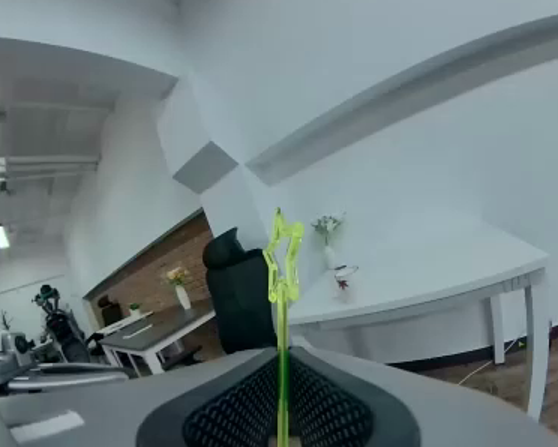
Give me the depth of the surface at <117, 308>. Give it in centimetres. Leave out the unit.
304.4
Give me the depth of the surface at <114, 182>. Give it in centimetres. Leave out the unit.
227.9
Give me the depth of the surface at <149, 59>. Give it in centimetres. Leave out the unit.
108.1
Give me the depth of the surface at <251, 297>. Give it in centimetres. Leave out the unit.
103.4
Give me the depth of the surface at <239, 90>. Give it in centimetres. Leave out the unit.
118.1
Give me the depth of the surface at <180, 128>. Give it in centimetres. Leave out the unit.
121.3
